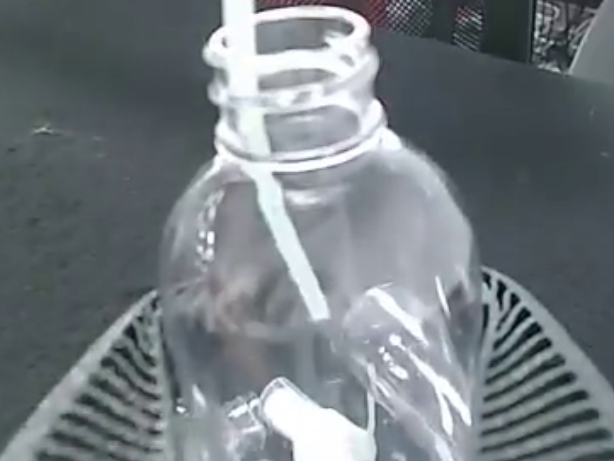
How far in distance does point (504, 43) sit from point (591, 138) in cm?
17.9

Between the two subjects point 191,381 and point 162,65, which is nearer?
point 191,381

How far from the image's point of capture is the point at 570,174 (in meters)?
0.381

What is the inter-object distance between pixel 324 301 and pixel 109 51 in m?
0.436

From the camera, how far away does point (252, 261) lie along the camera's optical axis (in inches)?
4.10

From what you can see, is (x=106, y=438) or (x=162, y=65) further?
(x=162, y=65)

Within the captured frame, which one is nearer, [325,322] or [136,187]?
[325,322]

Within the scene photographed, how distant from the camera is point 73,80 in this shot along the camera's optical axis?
1.559 feet

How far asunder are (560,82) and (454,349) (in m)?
0.387

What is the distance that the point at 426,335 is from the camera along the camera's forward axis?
0.107 meters

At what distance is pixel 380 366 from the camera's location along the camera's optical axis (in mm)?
107

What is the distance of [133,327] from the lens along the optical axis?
0.111 metres

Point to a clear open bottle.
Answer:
(317, 332)

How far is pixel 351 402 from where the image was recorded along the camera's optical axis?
4.28 inches

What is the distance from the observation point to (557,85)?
1.479 ft

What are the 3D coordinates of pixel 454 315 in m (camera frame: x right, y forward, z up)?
(0.020, 0.107, -0.012)

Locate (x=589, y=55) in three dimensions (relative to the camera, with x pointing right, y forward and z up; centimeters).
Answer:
(25.7, 67.6, 15.9)
